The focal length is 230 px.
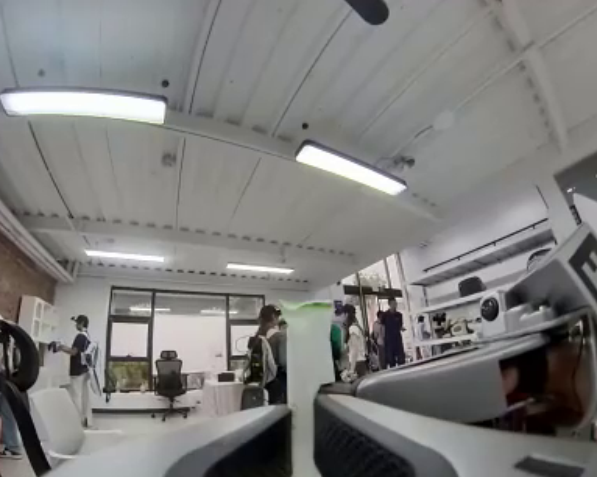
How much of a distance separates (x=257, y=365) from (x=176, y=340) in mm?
2390

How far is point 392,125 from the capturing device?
6.069ft

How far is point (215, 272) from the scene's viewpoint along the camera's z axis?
160.62 inches

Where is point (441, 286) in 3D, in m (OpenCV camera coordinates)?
(1.879, 0.560, 2.778)

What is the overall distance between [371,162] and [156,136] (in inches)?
74.14

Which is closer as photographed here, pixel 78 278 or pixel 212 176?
pixel 212 176

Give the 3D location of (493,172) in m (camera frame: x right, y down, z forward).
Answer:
(2.193, -0.848, 2.285)

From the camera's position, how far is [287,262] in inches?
147.95

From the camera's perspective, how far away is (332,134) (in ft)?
6.360

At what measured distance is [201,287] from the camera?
156.30 inches

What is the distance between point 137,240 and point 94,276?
1.619 m

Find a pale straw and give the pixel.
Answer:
(306, 362)

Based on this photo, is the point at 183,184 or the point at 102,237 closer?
the point at 183,184

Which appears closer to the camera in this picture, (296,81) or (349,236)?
(296,81)

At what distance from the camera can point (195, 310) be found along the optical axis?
3.736 m

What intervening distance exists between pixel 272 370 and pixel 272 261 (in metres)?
2.129

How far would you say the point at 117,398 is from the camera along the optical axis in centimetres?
248.3

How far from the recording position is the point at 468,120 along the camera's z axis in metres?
1.736
